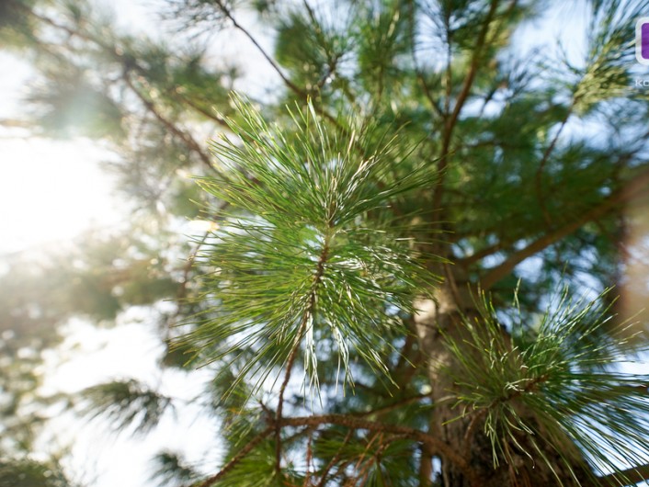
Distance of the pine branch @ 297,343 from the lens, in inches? ~15.6 inches.
